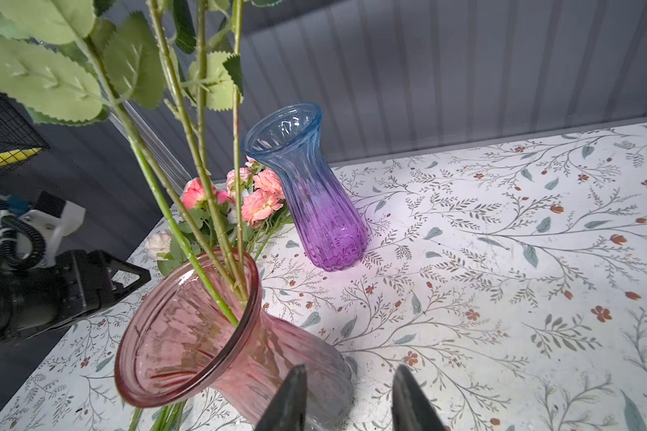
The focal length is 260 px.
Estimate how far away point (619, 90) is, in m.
0.444
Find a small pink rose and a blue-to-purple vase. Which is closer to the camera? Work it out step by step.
Small pink rose: pixel (262, 203), depth ≈ 48.9 cm
Blue-to-purple vase: pixel (304, 183), depth ≈ 32.4 cm
Compare the depths: 32.4 < 48.9
Answer: blue-to-purple vase
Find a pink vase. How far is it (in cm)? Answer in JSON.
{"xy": [184, 350], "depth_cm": 19.3}
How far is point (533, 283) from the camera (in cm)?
32.5
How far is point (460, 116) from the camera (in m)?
0.530
